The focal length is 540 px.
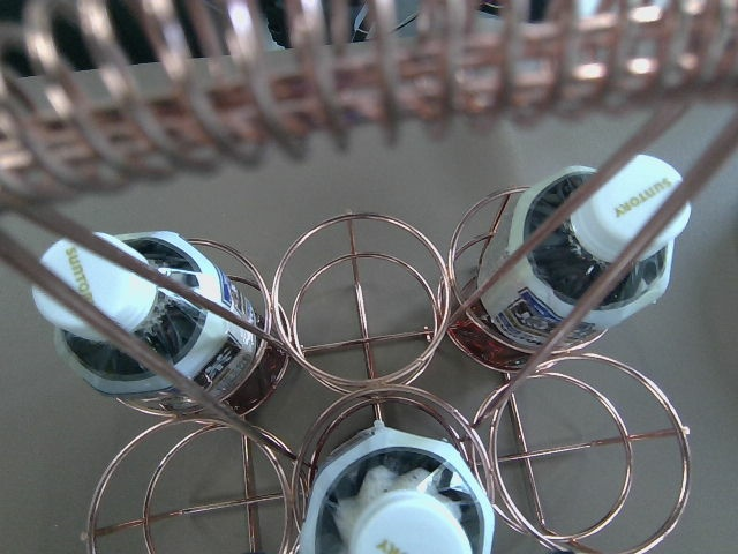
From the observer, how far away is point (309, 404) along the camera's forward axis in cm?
35.2

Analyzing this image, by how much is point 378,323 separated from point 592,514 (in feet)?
0.584

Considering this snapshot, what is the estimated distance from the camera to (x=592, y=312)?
7.68 inches

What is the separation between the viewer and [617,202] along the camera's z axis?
0.547ft

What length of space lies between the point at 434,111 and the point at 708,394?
371mm

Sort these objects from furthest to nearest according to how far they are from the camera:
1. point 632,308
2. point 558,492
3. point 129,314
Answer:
point 558,492, point 632,308, point 129,314

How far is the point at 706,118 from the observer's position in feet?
1.369

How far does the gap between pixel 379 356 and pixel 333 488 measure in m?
0.181

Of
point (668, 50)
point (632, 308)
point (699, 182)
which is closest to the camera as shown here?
point (668, 50)

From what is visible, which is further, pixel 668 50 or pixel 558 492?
pixel 558 492

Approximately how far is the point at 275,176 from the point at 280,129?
1.149 ft

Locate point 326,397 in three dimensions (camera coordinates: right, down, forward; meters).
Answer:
(-0.028, 0.077, 0.353)

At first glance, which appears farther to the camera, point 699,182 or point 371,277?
point 371,277

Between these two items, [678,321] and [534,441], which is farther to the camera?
[678,321]

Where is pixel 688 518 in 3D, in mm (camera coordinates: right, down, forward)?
(197, 147, 328)

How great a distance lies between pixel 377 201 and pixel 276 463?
195 mm

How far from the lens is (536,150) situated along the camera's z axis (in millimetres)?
410

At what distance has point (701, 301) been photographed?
37.1 centimetres

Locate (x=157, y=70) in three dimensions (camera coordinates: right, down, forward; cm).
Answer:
(-17.6, -17.3, 44.4)

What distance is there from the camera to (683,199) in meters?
0.096

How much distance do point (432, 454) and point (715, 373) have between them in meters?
0.271

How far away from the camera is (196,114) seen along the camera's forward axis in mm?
64

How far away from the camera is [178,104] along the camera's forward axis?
0.064 m
